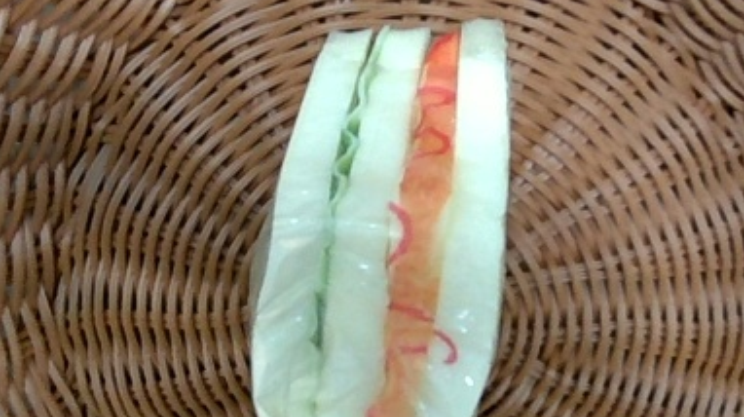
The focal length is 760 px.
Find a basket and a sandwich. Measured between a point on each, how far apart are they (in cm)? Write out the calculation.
Basket: pixel (727, 223), depth ≈ 22.0 cm
Sandwich: pixel (386, 320), depth ≈ 14.3 cm
Gap across the image ≈ 9.8 cm
Depth gap = 22.0 - 14.3 = 7.7 cm
Total distance = √(gap across the image² + depth gap²) = √(9.8² + 7.7²) = 12.5 cm
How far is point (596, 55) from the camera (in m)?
0.213
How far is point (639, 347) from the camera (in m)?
0.227
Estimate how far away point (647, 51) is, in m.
0.214
